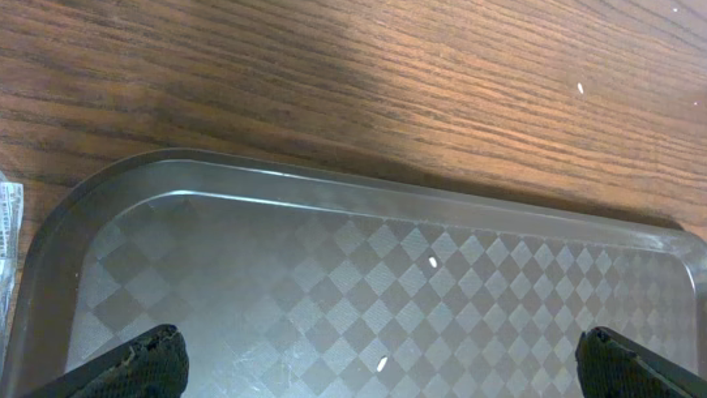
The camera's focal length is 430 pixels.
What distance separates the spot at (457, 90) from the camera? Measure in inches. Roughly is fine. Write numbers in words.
Nine inches.
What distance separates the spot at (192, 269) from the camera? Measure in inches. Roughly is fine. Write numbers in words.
Seven inches.
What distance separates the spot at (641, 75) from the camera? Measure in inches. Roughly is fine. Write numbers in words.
Twelve inches.
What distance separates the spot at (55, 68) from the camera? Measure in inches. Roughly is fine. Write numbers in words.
Six inches.
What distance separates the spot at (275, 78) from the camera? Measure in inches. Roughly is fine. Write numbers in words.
Eight inches.
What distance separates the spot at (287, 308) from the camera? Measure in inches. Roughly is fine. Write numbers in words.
Seven inches.
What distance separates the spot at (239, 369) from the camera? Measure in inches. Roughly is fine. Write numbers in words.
Seven inches.
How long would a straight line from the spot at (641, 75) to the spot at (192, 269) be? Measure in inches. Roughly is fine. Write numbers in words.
Thirteen inches.
